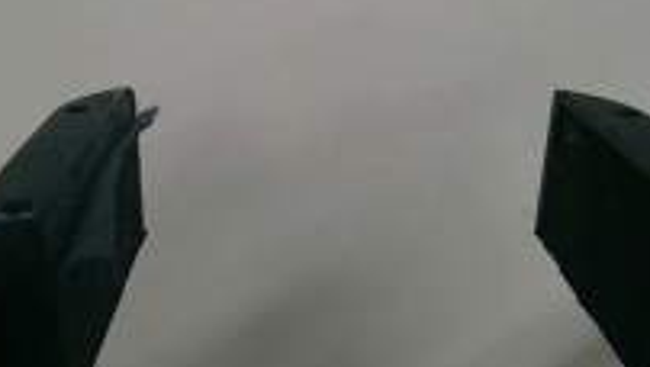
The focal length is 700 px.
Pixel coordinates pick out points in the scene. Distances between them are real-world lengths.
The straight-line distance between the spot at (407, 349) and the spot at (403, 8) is 80 millimetres.
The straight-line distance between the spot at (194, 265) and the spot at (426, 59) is 70 millimetres.
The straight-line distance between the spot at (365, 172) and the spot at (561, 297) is 45 millimetres.
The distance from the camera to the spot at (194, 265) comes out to 137 millimetres.
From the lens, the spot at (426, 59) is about 161 millimetres away.
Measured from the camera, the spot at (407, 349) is 134 millimetres away.
